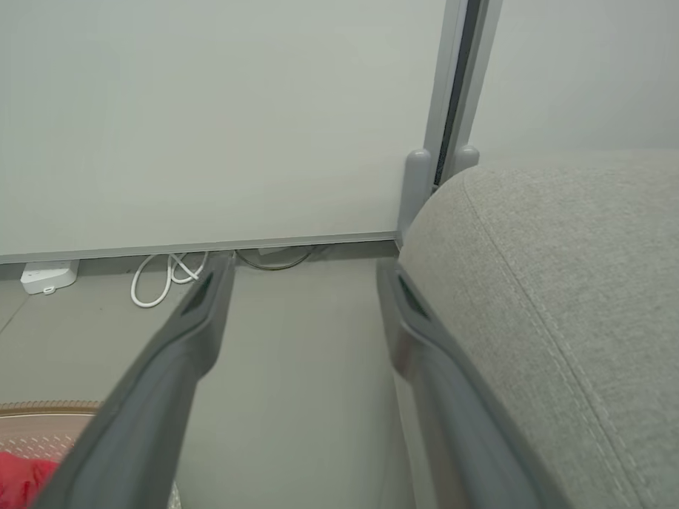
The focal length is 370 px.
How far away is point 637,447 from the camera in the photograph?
146mm

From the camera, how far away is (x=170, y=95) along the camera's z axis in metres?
0.49

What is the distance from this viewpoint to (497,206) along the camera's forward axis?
0.28 metres

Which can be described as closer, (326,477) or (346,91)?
(326,477)

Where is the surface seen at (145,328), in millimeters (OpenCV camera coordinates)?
(-337, 128, 601)

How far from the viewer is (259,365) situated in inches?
21.81

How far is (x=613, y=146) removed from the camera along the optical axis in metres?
0.62

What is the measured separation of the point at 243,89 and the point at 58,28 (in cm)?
24.3

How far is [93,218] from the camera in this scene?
1.951 feet

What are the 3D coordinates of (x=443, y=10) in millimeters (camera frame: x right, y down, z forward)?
(134, -316, 467)

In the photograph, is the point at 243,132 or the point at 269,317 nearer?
the point at 243,132

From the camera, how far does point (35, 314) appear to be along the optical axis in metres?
0.61

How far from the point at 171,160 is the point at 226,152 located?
90 mm

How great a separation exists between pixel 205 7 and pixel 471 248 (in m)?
0.43

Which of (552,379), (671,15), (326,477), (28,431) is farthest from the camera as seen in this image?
(671,15)

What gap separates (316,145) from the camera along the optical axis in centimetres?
56.3

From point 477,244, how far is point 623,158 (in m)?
0.17

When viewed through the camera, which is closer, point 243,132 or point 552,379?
point 552,379

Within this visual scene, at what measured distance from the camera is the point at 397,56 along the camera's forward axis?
49.5 cm

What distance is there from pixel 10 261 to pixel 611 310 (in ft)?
2.90

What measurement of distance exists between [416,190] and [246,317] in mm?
369

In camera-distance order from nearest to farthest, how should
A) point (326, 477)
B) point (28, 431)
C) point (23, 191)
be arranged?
1. point (28, 431)
2. point (326, 477)
3. point (23, 191)

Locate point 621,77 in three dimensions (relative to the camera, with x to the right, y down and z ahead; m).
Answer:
(0.417, -0.262, 0.547)
